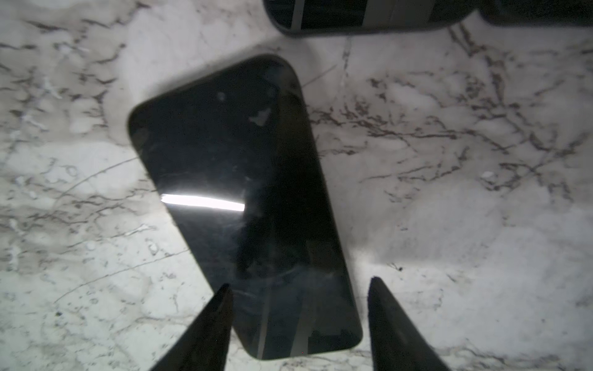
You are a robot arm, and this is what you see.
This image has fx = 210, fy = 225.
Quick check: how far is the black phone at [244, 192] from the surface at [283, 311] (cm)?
6.4

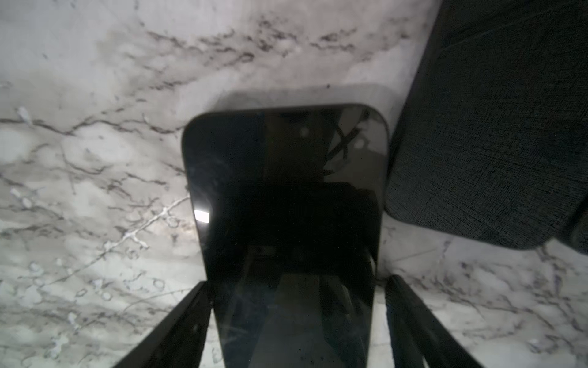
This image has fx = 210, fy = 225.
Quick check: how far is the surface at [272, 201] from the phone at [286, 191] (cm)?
0.7

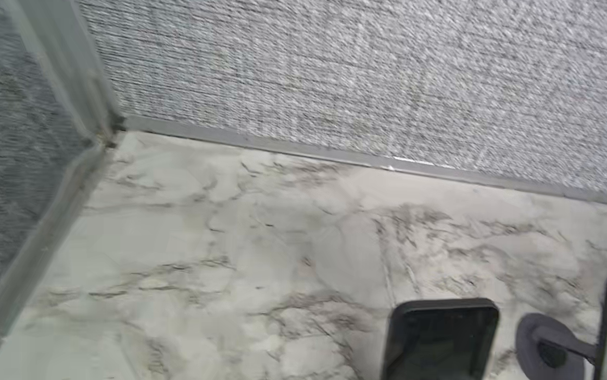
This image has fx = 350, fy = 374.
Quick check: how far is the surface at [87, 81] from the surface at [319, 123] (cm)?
29.1

